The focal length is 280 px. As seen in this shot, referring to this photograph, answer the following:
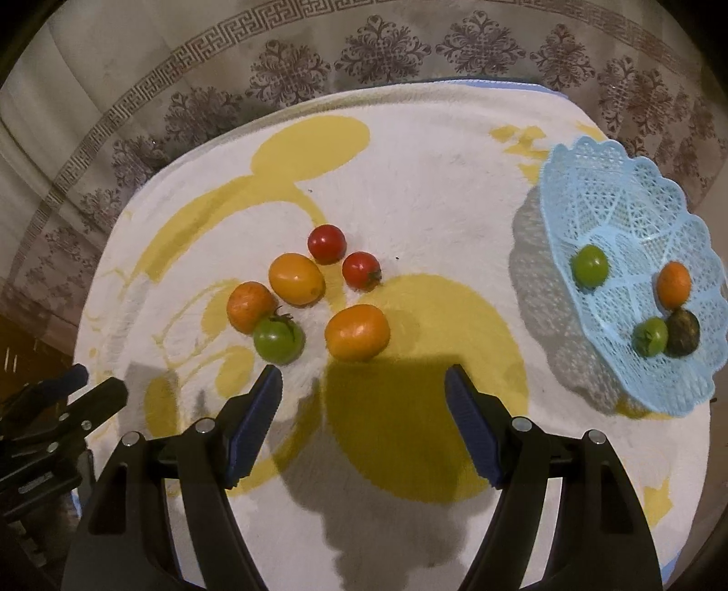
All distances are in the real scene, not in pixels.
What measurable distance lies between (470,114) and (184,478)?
35.8 centimetres

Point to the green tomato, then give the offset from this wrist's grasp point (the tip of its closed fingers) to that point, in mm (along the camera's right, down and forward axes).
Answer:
(278, 340), offset (-55, -9, 48)

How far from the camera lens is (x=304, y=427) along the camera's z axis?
0.174 meters

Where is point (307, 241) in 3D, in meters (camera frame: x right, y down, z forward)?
(-0.045, -0.048, 0.232)

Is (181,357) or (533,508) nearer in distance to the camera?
(533,508)

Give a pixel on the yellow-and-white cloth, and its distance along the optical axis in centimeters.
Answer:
(432, 173), 22.8 centimeters

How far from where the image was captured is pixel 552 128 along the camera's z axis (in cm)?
21.2

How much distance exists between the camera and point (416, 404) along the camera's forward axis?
0.540 feet

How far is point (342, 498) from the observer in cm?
14.9

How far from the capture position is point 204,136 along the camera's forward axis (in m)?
0.400

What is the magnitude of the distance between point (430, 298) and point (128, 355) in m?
0.322

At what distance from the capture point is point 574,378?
0.137 meters

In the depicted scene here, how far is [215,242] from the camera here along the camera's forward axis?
259mm

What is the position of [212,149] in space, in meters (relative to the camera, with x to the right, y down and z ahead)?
(-0.233, -0.233, 0.349)

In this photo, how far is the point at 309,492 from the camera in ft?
0.506

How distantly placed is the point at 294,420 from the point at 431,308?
0.122 meters

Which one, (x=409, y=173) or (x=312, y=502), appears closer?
(x=312, y=502)

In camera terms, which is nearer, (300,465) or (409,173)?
(300,465)

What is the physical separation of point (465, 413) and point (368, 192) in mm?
202

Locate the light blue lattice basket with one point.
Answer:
[592, 191]
